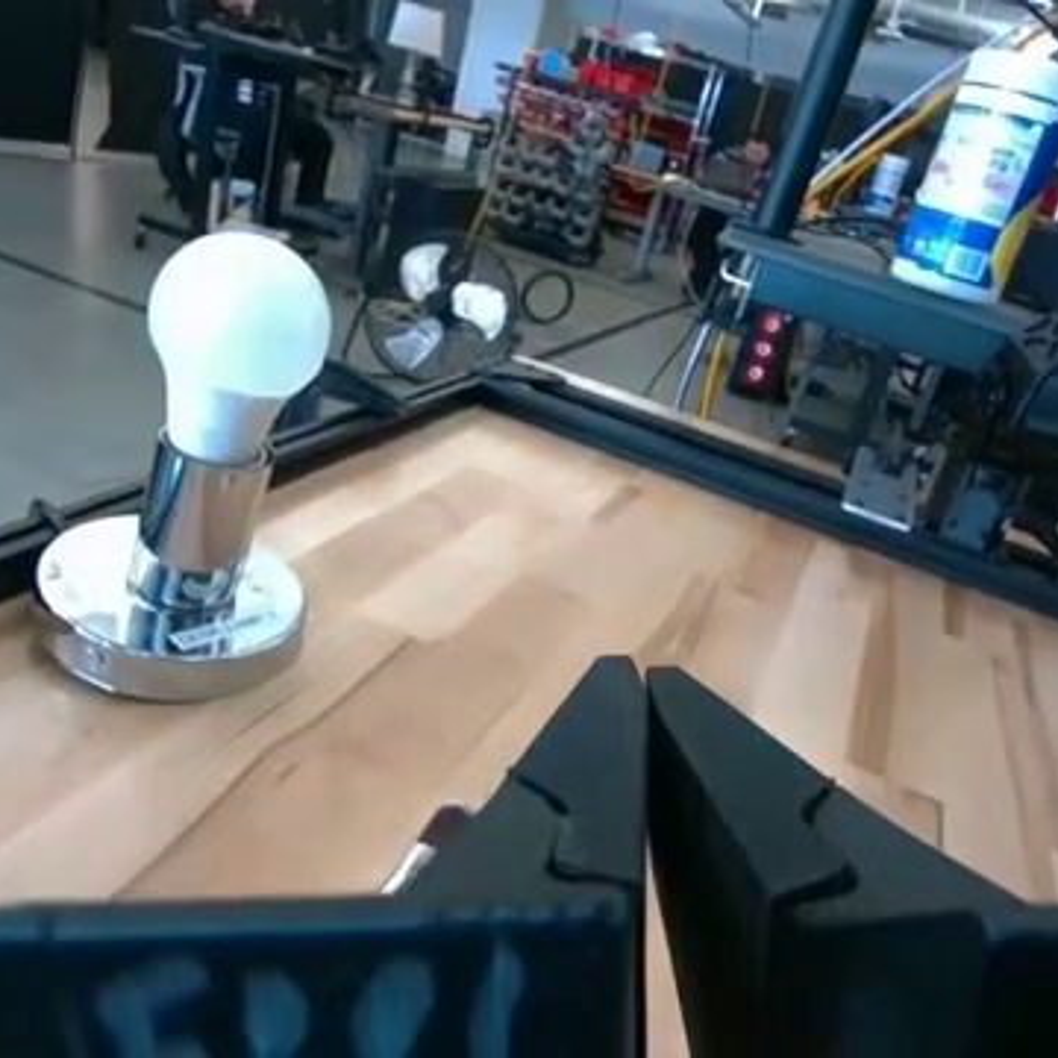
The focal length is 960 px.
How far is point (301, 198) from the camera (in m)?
4.313
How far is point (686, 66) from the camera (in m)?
4.495
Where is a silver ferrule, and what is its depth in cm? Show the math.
Position in the image: (201, 501)
Edge pixels: (143, 512), (251, 539)
Size in the image = √((251 - 143)² + (539 - 512)²) = 111 px
Physical size ≈ 3.8 cm
Depth = focal length · physical size / size in the image = 960 · 3.8 / 111 = 32.9 cm
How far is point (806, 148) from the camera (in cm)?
98.8
